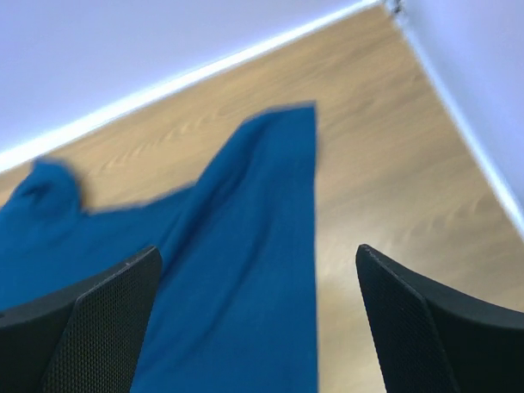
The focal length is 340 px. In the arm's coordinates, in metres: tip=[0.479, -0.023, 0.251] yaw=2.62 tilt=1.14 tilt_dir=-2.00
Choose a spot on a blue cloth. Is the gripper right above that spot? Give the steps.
Blue cloth: at (230, 346)
Going straight down, the gripper lands at: (303, 281)
Error right in the image ~ -0.082 m
Error up in the image ~ -0.069 m
Image right, in the arm's axes = (cos(yaw), sin(yaw)) = (cos(2.62), sin(2.62)) = (-0.867, 0.498)
Image up, in the arm's axes = (-sin(yaw), cos(yaw)) = (-0.498, -0.867)
Move = error right * image right + error up * image up = -0.082 * (-0.867, 0.498) + (-0.069) * (-0.498, -0.867) = (0.105, 0.019) m
New position = tip + move = (0.479, -0.023) + (0.105, 0.019) = (0.584, -0.004) m
Distance to move = sqrt(0.105**2 + 0.019**2) = 0.107 m
Lined up (within 0.02 m)? 0.107 >= 0.02, so no
